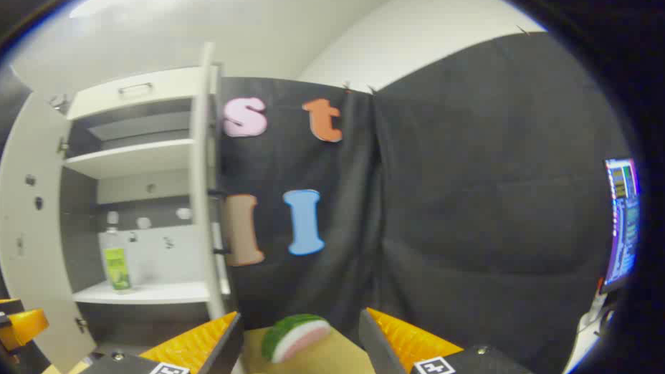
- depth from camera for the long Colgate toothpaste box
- There isn't a long Colgate toothpaste box in this view.
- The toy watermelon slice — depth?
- About 60.4 cm.
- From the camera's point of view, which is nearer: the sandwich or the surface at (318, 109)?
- I don't see a sandwich.
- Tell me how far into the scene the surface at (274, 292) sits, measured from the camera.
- Looks like 85.6 cm.
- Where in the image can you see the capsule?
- This photo doesn't show any capsule.
